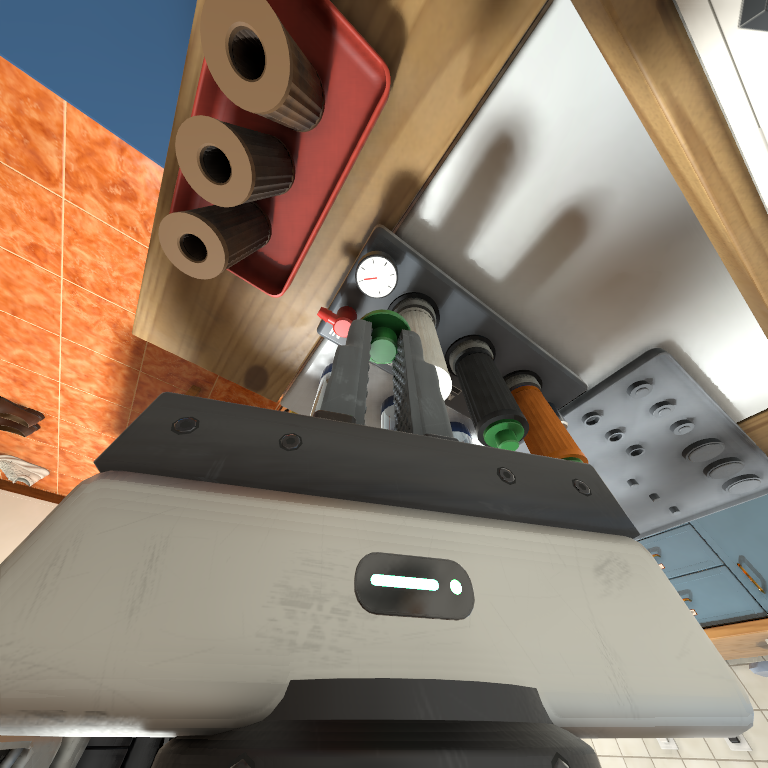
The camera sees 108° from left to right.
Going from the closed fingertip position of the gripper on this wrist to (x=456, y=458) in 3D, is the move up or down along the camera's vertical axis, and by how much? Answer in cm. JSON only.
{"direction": "down", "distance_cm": 4.1}

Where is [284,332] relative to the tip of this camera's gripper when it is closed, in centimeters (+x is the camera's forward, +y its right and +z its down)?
(19.3, -12.3, -4.1)

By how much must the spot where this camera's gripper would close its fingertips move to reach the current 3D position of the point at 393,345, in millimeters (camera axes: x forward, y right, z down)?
(-10, 6, 4)

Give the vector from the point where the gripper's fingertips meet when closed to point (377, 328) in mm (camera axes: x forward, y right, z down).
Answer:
(-4, -3, -6)

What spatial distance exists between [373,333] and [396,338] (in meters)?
0.013

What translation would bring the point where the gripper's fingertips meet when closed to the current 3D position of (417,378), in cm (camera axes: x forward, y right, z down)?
(-3.9, 1.4, 2.1)

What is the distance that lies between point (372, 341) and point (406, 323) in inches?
0.86

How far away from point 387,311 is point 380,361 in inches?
1.03

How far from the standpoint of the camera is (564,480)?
0.229ft

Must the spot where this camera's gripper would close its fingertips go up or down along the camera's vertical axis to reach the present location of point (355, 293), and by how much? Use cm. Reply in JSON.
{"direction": "up", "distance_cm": 6.9}

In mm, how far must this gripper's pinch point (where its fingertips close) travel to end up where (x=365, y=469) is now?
102

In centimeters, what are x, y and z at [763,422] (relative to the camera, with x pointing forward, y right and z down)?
(43.3, 59.2, 6.0)

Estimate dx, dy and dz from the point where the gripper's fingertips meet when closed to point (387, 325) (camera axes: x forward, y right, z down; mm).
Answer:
(-4, 3, -8)

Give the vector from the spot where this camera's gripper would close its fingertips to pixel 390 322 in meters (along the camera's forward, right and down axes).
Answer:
(-0.005, 0.004, -0.009)

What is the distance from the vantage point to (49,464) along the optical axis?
1.923 m

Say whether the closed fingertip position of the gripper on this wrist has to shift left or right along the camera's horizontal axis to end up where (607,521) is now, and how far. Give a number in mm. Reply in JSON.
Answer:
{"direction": "right", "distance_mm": 51}

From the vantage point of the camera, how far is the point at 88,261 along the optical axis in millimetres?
1102

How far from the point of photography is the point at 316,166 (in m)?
0.241

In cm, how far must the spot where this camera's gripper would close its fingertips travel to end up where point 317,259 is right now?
19.0

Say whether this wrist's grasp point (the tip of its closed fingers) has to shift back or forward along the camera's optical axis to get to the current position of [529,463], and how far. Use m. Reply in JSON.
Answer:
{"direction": "back", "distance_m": 0.080}
